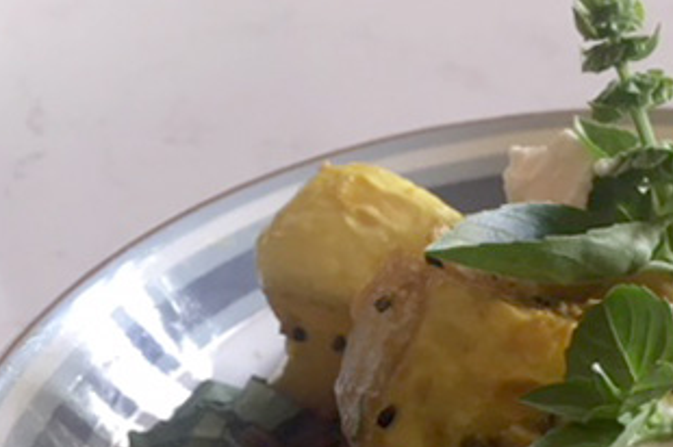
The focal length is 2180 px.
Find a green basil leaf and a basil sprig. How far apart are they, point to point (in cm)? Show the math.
Green basil leaf: pixel (548, 244), depth ≈ 33.4 cm
Basil sprig: pixel (602, 398), depth ≈ 32.8 cm
Difference in the image plane ≈ 2.5 cm
Depth difference = 33.4 − 32.8 = 0.6 cm
Straight-line distance = √(difference in the image plane² + depth difference²) = √(2.5² + 0.6²) = 2.6 cm
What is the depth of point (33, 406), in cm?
39.1
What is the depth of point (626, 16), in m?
0.341
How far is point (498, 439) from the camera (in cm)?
35.4
